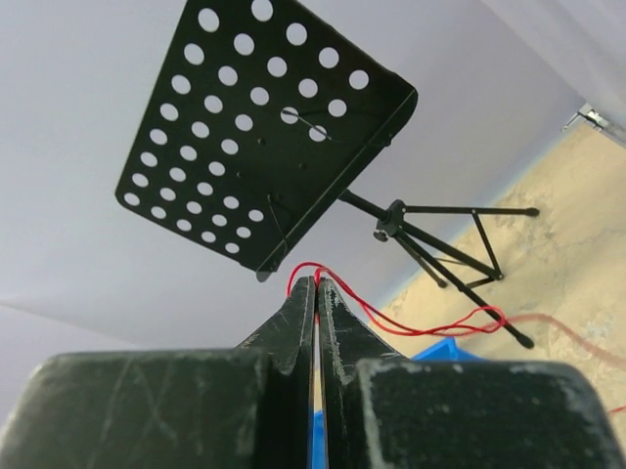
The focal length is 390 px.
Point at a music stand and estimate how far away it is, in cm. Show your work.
Position in the image: (264, 127)
Opposite edges: (158, 76), (352, 181)
Span in the image = √((352 − 158)² + (181 − 76)²) = 221 px
Actual span ≈ 26.9 cm
Depth = focal length × actual span / span in the image = 390 × 26.9 / 221 = 47.5 cm
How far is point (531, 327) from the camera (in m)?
0.668
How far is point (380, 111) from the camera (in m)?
0.467
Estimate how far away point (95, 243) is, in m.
0.910
